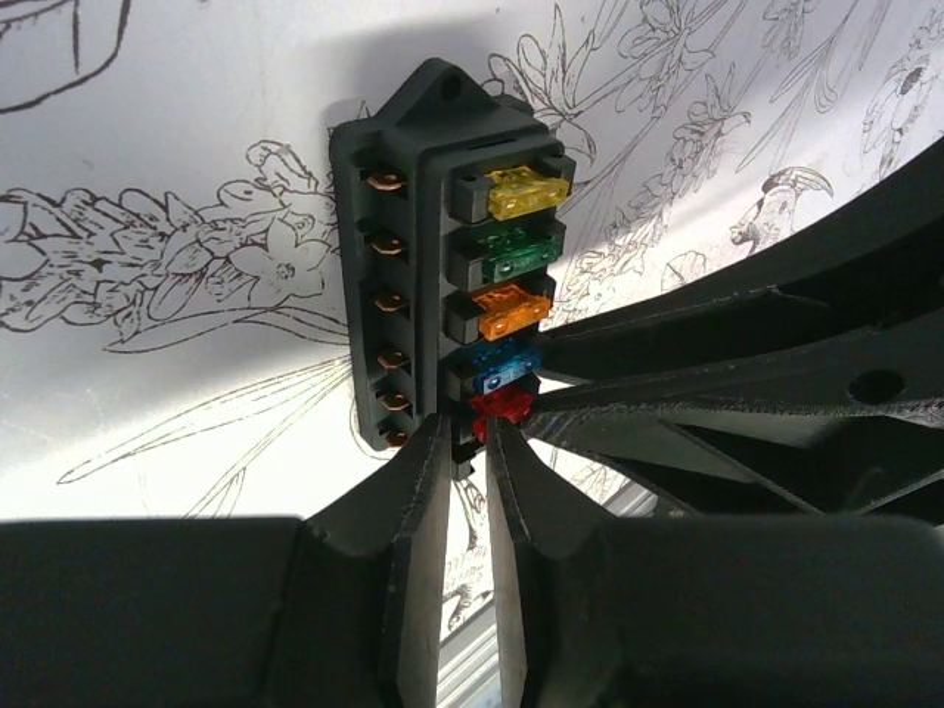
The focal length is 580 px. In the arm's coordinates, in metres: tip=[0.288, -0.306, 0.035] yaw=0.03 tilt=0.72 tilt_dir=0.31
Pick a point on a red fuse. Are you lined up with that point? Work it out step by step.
Red fuse: pixel (509, 401)
Going straight down, the gripper lands at: (448, 425)
Offset right in the picture ~ 0.015 m
Offset up in the picture ~ 0.005 m
Picture right, in the arm's axes = (cos(yaw), sin(yaw)) = (cos(0.03), sin(0.03)) = (1.000, 0.030)
Picture up, in the arm's axes = (-sin(yaw), cos(yaw)) = (-0.030, 1.000)
Move = offset right * picture right + offset up * picture up = 0.015 * (1.000, 0.030) + 0.005 * (-0.030, 1.000) = (0.015, 0.005) m
New position = tip + move = (0.288, -0.306) + (0.015, 0.005) = (0.303, -0.301) m
Length of the move = sqrt(0.015**2 + 0.005**2) = 0.016 m
Lined up (within 0.02 m)? 0.016 < 0.02, so yes
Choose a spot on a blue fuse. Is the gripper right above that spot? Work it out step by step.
Blue fuse: pixel (503, 360)
Going straight down, the gripper lands at: (448, 425)
Offset right in the picture ~ 0.015 m
Offset up in the picture ~ 0.017 m
Picture right, in the arm's axes = (cos(yaw), sin(yaw)) = (cos(0.03), sin(0.03)) = (1.000, 0.030)
Picture up, in the arm's axes = (-sin(yaw), cos(yaw)) = (-0.030, 1.000)
Move = offset right * picture right + offset up * picture up = 0.015 * (1.000, 0.030) + 0.017 * (-0.030, 1.000) = (0.014, 0.017) m
New position = tip + move = (0.288, -0.306) + (0.014, 0.017) = (0.302, -0.289) m
Length of the move = sqrt(0.014**2 + 0.017**2) = 0.022 m
Lined up (within 0.02 m)? 0.022 >= 0.02, so no
